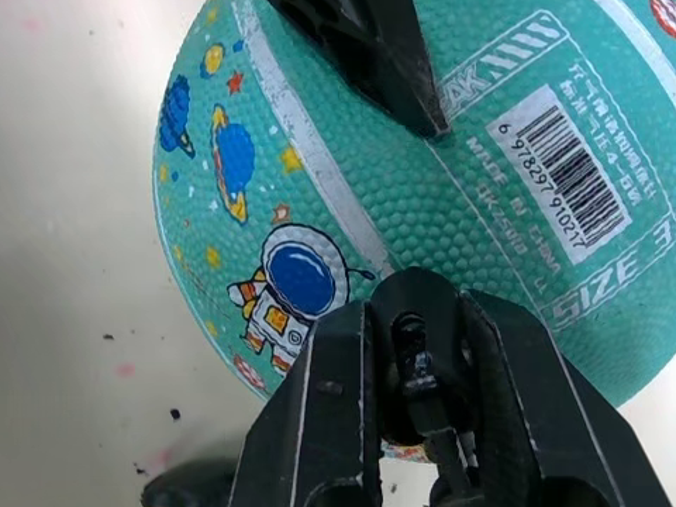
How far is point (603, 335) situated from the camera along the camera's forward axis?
10.9 cm

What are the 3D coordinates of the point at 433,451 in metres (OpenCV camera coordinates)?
(0.015, 0.031, 0.085)

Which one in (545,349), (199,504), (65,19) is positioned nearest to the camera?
(545,349)

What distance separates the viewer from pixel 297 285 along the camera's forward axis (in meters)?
0.11

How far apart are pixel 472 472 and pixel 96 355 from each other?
16.3cm

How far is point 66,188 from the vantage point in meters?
0.22

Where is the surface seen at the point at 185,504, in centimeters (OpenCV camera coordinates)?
(-4.9, 8.0, 17.4)

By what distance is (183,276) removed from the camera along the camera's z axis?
0.14 metres

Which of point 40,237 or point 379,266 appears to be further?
point 40,237

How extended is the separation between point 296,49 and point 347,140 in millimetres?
21

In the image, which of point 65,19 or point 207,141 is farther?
point 65,19

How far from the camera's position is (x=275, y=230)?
0.369ft

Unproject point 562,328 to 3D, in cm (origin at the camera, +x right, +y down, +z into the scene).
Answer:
(4.4, 1.5, 10.6)

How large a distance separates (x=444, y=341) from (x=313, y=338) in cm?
2.0

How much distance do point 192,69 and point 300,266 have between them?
52mm

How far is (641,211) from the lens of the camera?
10.3 cm

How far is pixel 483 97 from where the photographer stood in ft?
0.33

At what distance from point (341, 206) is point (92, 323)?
0.466 feet

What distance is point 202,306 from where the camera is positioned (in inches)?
5.26

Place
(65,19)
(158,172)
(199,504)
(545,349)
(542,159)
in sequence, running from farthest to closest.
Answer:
(65,19)
(199,504)
(158,172)
(542,159)
(545,349)

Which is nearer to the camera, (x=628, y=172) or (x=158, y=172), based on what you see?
(x=628, y=172)

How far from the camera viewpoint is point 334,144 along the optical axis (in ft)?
0.34

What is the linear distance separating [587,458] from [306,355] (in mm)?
38
